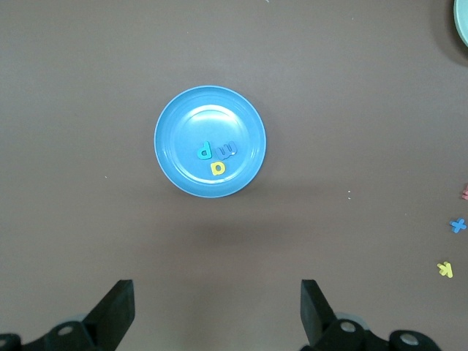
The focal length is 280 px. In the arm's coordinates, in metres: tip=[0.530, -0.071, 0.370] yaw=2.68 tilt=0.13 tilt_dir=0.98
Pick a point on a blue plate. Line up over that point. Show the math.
Blue plate: pixel (210, 138)
Going straight down, the gripper lands at: (234, 169)
Offset right in the image ≈ -0.042 m
Offset up in the image ≈ 0.057 m
Image right, in the arm's axes = (cos(yaw), sin(yaw)) = (cos(2.68), sin(2.68)) = (-0.895, 0.445)
Image up, in the arm's axes = (-sin(yaw), cos(yaw)) = (-0.445, -0.895)
Move = offset right * image right + offset up * image up = -0.042 * (-0.895, 0.445) + 0.057 * (-0.445, -0.895) = (0.012, -0.070) m
Target = tip + move = (0.530, -0.071) + (0.012, -0.070) = (0.542, -0.141) m
Length of the move = sqrt(0.012^2 + (-0.070)^2) = 0.071 m
Lined up already (within 0.02 m)? 0.071 >= 0.02, so no
